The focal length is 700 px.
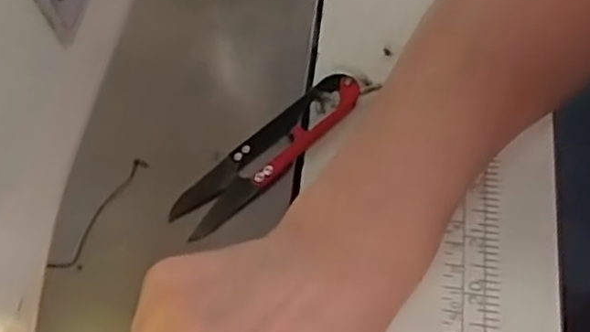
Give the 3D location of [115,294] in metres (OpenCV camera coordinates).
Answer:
(-0.077, 0.055, 0.297)

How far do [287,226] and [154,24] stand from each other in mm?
174

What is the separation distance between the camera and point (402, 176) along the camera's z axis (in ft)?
0.926

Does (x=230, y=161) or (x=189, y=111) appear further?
(x=189, y=111)

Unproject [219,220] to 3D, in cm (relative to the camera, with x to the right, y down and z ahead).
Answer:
(-3.4, 2.4, 31.1)

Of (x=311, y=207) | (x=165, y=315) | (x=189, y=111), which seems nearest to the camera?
(x=165, y=315)

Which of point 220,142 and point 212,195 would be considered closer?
point 212,195

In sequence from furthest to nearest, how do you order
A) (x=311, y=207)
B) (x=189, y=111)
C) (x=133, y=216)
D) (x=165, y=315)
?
(x=189, y=111) > (x=133, y=216) > (x=311, y=207) > (x=165, y=315)

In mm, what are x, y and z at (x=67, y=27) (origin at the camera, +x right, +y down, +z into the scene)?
(-43, -26, 129)

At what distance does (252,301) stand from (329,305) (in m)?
0.027

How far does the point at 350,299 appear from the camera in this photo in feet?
0.806

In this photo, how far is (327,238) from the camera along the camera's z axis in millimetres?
263

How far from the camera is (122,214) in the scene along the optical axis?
307 mm

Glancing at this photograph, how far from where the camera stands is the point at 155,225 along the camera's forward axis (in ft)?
1.010

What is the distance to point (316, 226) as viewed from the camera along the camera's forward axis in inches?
10.53

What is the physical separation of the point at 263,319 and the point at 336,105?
0.428ft

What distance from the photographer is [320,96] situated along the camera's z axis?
33.4 centimetres

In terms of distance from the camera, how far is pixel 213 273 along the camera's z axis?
250 mm

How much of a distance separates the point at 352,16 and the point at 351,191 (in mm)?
234

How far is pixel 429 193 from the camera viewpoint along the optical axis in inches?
10.94

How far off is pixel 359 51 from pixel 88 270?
0.283 metres

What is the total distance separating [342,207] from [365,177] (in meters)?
0.017

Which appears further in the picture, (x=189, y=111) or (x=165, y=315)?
(x=189, y=111)
